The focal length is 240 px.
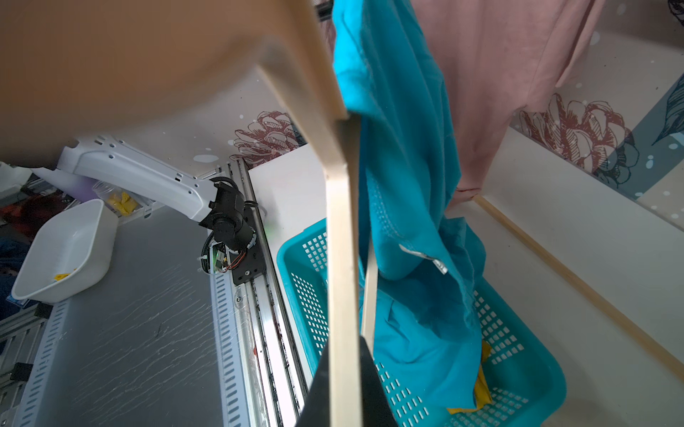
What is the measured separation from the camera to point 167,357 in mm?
457

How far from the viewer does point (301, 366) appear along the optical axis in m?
0.419

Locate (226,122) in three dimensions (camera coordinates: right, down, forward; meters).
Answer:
(-0.339, -0.238, 0.696)

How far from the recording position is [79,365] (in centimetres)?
47.6

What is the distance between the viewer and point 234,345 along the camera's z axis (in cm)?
45.1

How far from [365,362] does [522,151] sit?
714 mm

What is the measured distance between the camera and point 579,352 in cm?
35.9

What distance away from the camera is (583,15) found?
32.8cm

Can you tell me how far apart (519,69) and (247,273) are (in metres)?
0.620

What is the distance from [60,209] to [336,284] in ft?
3.490

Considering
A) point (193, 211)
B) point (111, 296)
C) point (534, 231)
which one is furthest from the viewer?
point (111, 296)

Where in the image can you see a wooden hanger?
(338,240)

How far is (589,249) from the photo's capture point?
0.442 metres

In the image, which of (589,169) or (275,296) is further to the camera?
(589,169)

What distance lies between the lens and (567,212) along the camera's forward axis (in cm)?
48.9

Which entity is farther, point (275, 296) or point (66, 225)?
point (66, 225)

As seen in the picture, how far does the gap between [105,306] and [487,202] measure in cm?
88.7

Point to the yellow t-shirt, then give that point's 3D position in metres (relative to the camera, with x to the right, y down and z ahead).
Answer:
(481, 388), at (0.170, 0.204, 0.294)

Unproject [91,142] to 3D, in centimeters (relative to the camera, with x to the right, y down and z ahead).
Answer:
(-35.8, -9.1, 34.0)
